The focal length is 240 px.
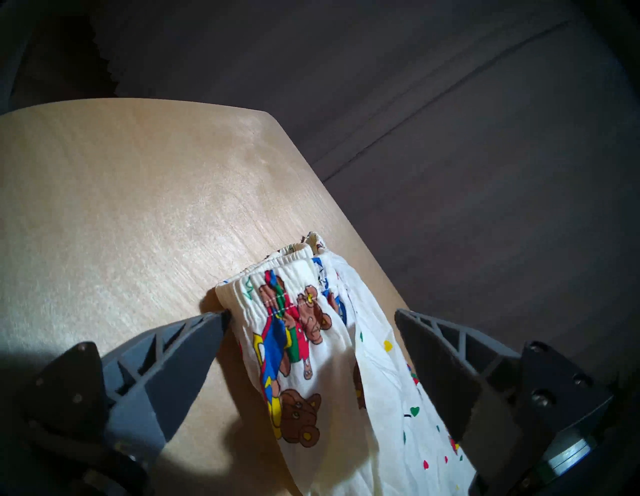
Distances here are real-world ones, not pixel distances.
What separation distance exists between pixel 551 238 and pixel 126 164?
107.0 centimetres

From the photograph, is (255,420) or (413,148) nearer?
(255,420)

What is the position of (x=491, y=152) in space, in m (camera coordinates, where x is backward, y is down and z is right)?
(-0.677, -0.290, 0.542)

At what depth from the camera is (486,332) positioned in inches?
35.36

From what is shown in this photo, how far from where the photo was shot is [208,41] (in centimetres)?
78.7

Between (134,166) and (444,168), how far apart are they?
827 mm

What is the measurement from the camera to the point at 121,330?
8.5 cm

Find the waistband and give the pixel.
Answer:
(298, 263)

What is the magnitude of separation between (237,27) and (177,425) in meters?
1.10

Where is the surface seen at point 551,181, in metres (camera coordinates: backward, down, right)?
(-0.637, -0.207, 0.744)

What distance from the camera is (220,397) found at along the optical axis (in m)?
0.10

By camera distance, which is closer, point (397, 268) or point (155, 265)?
point (155, 265)

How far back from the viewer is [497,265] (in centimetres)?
79.2

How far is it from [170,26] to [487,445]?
1394 mm

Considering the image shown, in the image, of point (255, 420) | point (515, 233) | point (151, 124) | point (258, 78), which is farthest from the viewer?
point (258, 78)

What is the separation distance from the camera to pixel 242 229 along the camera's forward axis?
17.0cm

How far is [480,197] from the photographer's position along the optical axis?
2.409ft

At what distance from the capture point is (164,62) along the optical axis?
871mm
